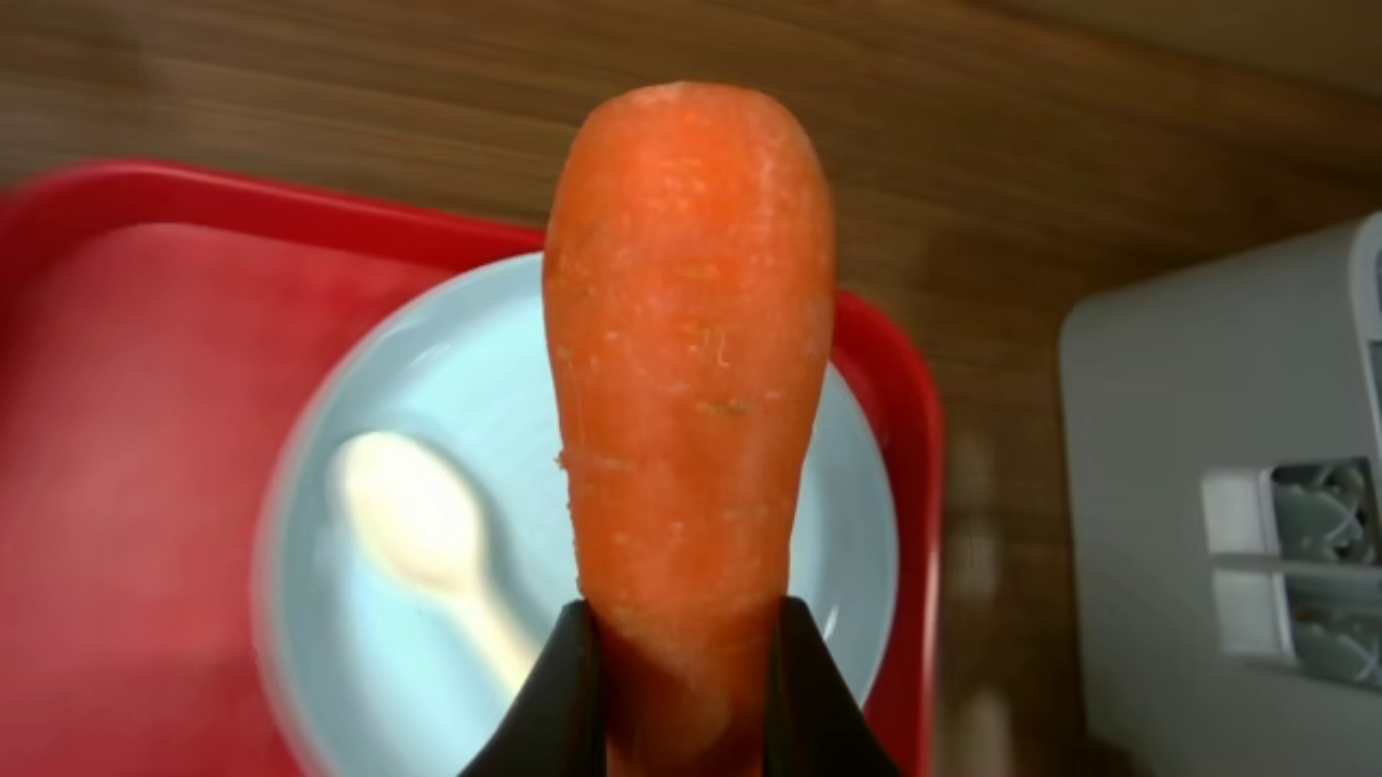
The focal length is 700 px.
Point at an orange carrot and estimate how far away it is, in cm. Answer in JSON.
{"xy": [692, 344], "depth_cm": 7.6}
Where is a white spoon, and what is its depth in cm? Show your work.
Pixel: (422, 529)
Edges: (411, 589), (483, 517)
Size in pixels = sqrt((483 - 411)**2 + (589 - 517)**2) = 102 px
Physical size ~ 2.8 cm
Depth = focal length * physical size / size in pixels = 700 * 2.8 / 102 = 19.2 cm
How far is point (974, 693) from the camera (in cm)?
25.1
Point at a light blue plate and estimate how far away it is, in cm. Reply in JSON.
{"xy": [866, 508], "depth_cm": 23.4}
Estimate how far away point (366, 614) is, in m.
0.20
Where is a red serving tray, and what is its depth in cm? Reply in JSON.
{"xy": [150, 389], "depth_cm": 20.5}
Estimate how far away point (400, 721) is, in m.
0.20
